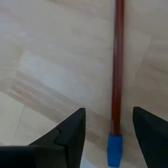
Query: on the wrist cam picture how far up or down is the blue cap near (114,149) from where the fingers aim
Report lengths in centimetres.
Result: down 3 cm
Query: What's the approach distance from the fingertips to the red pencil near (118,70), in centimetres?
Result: 2 cm
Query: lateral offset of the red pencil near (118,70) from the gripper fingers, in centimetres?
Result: right 1 cm
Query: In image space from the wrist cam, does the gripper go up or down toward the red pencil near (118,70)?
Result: up
